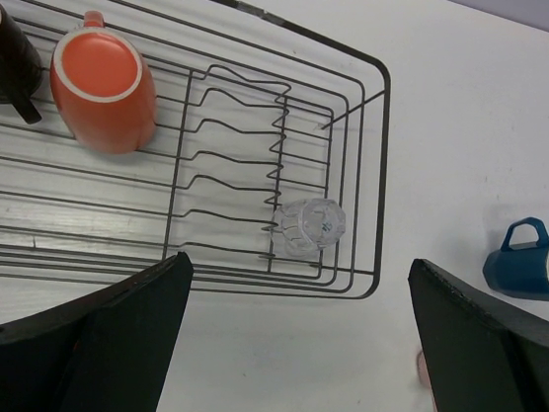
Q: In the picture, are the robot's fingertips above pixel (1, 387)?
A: yes
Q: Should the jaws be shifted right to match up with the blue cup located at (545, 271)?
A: yes
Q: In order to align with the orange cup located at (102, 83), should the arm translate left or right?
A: left
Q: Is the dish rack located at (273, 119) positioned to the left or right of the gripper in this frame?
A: left
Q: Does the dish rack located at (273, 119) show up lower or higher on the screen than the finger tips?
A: higher
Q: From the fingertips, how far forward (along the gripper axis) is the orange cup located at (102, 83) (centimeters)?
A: 17.1 cm
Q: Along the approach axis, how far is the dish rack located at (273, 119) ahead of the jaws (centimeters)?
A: 31.1 cm
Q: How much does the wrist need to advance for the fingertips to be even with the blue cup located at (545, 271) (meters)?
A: 0.177 m
